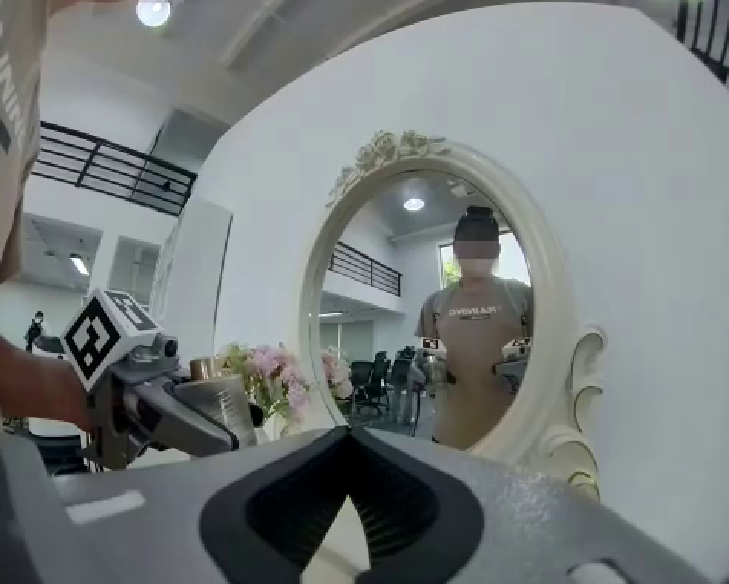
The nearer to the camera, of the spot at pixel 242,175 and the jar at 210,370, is the jar at 210,370.
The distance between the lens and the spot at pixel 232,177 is 1368 mm.
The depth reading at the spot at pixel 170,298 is 861 mm.
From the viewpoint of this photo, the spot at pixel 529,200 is 282 mm away.
